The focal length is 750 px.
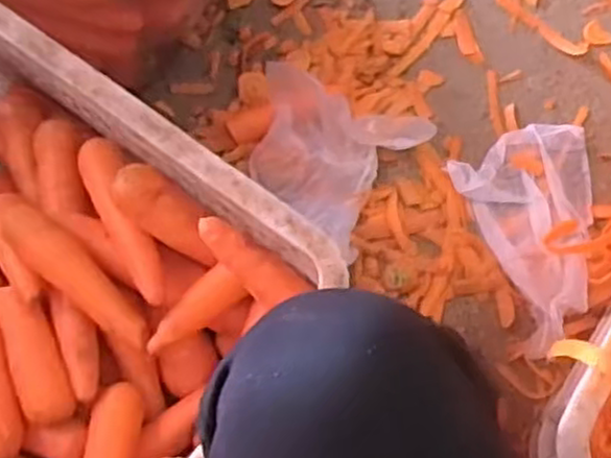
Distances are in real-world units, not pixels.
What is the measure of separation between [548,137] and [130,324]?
0.43 meters

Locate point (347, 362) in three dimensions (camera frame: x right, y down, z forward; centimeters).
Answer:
(1.9, 5.4, 31.3)

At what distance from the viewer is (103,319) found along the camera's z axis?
67.7 centimetres

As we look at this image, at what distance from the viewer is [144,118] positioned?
1.764ft

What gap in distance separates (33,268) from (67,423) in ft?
0.41

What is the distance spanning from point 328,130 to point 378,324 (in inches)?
18.13

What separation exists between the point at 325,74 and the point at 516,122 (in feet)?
0.69

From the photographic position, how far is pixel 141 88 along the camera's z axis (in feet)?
2.81

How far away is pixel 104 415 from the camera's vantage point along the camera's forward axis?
0.66 meters

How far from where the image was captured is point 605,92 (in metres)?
0.76

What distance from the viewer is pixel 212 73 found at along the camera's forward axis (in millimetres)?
854

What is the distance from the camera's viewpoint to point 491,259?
72.6 centimetres

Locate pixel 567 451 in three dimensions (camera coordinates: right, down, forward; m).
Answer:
(0.150, 0.128, 0.418)

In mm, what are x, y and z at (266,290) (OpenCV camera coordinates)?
(-25, 47, 615)

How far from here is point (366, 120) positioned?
77.1 cm

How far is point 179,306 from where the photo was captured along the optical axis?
25.54 inches
